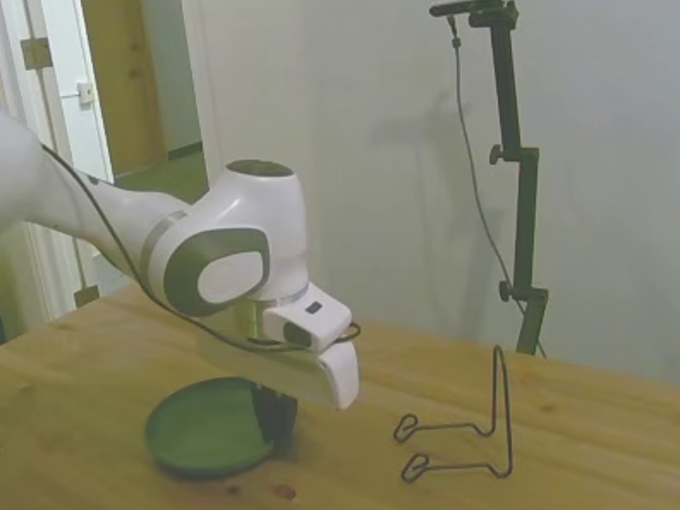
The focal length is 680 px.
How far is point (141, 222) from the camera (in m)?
0.662
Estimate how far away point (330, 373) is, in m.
0.675
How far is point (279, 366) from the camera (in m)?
0.726
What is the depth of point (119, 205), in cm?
68.1
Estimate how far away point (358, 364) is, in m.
0.698
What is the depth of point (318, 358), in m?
0.676
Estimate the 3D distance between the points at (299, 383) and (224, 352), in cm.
10.4
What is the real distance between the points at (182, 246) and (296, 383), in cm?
22.1
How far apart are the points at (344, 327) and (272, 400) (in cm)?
14.7
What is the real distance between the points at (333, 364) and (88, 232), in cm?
27.6
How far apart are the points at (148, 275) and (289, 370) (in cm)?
19.4
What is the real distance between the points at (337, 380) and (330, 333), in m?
0.049
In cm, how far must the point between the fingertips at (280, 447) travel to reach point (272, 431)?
3.1
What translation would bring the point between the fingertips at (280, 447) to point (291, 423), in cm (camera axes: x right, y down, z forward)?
1.1, -3.6, -2.3
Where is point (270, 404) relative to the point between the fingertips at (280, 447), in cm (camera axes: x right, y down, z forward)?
-1.3, -5.9, -2.9
